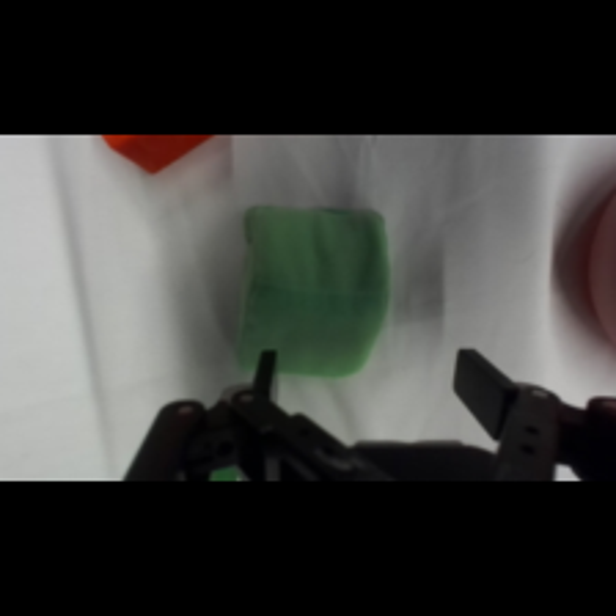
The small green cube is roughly 3 in across.
